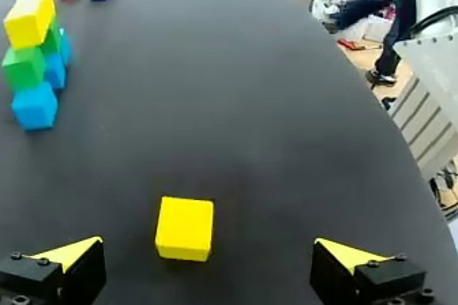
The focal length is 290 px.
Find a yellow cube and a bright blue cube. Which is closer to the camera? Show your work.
Yellow cube: pixel (186, 219), depth ≈ 15.9 cm
Bright blue cube: pixel (34, 105), depth ≈ 20.5 cm
Depths: 15.9 < 20.5
Answer: yellow cube
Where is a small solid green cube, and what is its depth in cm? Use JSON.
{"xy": [22, 64], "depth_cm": 19.3}
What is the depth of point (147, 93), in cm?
26.2
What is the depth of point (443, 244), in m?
0.178
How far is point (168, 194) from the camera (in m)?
0.201
